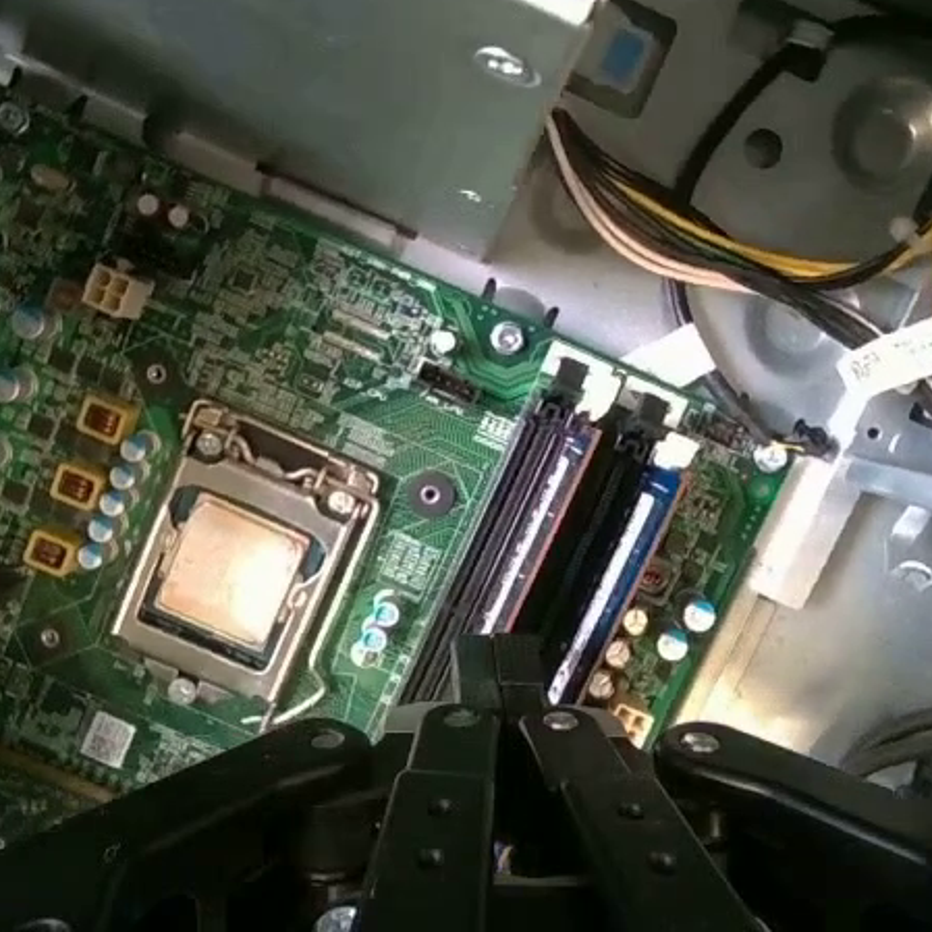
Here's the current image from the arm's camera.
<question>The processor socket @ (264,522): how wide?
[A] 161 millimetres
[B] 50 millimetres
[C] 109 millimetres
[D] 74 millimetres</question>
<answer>[B]</answer>
